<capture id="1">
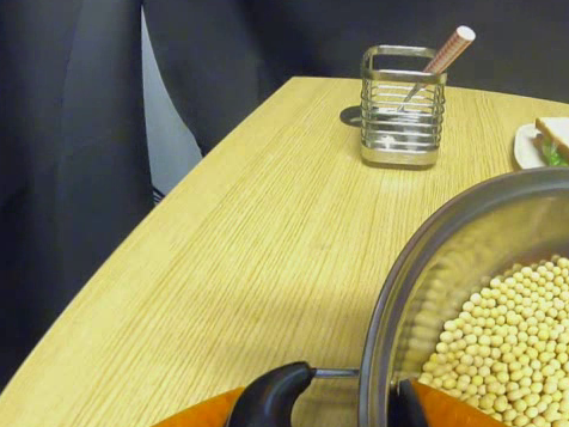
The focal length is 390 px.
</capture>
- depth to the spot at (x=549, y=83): 0.468 m.
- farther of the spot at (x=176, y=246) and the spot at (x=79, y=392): The spot at (x=176, y=246).
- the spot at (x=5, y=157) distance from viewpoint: 0.431 m.
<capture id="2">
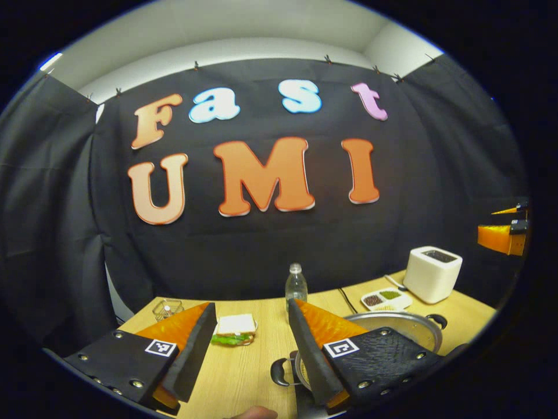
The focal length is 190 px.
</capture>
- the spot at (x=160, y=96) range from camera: 0.593 m.
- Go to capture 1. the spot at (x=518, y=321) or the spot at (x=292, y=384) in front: The spot at (x=292, y=384).
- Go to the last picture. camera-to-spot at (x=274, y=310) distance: 0.575 m.
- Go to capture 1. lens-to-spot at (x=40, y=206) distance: 0.498 m.
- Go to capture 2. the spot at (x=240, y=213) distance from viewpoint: 0.665 m.
